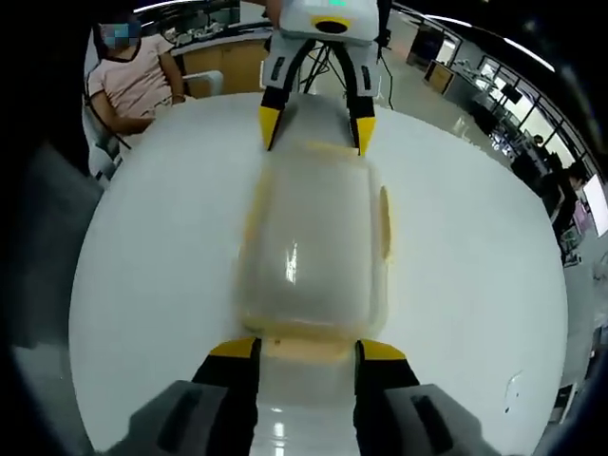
### Depth comparison between the spot at pixel (453,364) and the spot at pixel (450,184): which is farther?
the spot at pixel (450,184)

### If you measured from the camera, would the spot at pixel (265,384) or the spot at pixel (359,224) be closer?
the spot at pixel (265,384)

### What's the depth of the spot at pixel (419,256) in this frame? A rough figure will do. Write numbers in words.
seventeen centimetres

### Work out how far the spot at pixel (235,270) is from the camera's viewpoint. A rough figure will do. Write numbers in words.
fifteen centimetres

### Calculate the distance from the spot at pixel (235,270) to the spot at pixel (453,364). A rough figure will do. Write numbers in words.
twenty-two centimetres

### Need depth of the spot at pixel (142,269) from the camera. A rough figure will do. Write numbers in words.
fourteen centimetres

